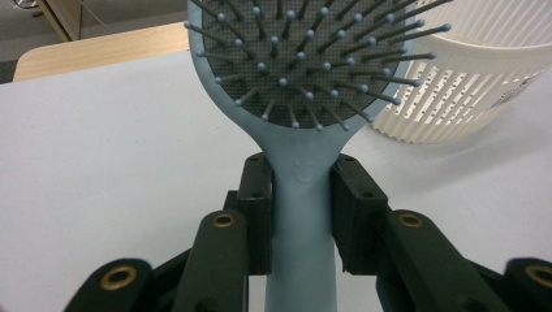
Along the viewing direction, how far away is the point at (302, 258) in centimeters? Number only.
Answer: 9.0
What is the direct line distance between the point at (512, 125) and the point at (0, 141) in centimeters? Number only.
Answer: 46.4
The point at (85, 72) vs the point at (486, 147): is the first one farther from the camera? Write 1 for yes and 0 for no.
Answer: 1
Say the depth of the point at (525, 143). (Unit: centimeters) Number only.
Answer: 25.5
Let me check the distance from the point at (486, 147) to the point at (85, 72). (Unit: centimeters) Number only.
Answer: 40.3
